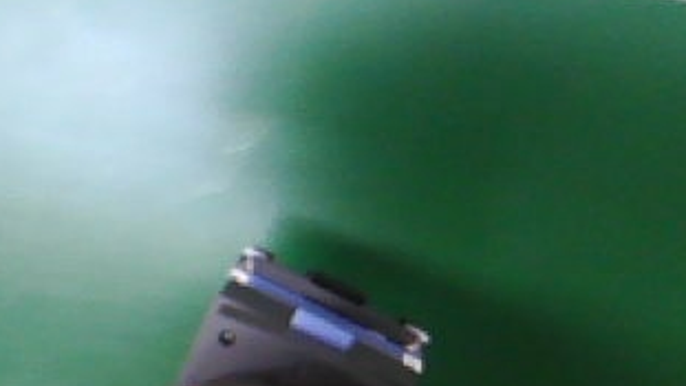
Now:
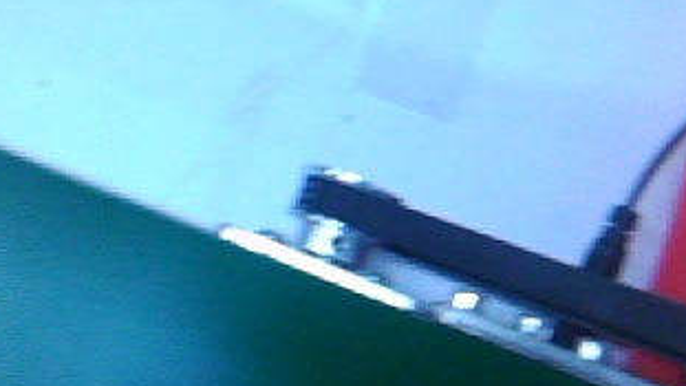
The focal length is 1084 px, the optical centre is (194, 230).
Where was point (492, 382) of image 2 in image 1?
out of view
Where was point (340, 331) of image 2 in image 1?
out of view
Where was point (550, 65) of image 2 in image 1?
out of view
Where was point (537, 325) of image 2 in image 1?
out of view
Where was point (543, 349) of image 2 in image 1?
out of view
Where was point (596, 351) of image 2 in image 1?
out of view
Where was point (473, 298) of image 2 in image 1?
out of view
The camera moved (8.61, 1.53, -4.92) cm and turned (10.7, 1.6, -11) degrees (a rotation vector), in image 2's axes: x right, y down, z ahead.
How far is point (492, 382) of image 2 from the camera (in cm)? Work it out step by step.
Same point in image 1: out of view, so can't triangulate
Estimated depth ≈ 23.2 cm
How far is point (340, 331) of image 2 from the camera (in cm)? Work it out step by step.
Same point in image 1: out of view, so can't triangulate
Estimated depth ≈ 23.6 cm
